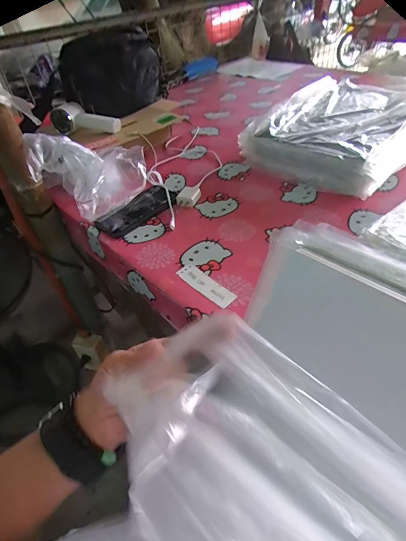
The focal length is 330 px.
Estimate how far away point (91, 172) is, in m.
0.599
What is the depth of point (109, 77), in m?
0.771
